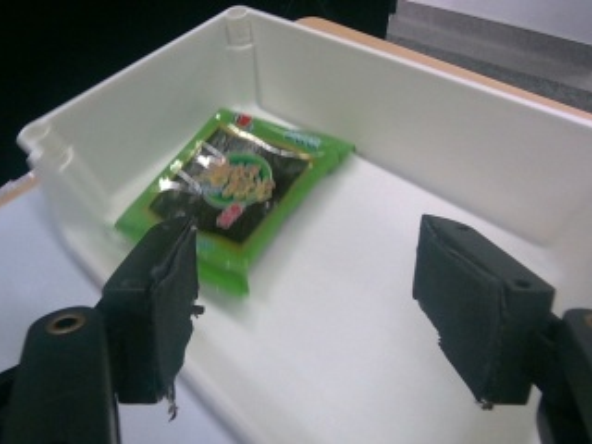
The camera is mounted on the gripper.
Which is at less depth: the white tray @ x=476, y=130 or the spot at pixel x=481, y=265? the spot at pixel x=481, y=265
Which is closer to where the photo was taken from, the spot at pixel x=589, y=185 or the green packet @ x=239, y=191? the spot at pixel x=589, y=185
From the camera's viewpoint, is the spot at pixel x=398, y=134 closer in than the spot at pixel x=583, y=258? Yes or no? no
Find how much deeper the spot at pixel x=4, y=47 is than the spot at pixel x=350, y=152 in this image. 0.472 meters
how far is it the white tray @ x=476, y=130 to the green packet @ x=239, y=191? 0.150 meters
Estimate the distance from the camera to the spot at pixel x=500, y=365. 0.074 meters
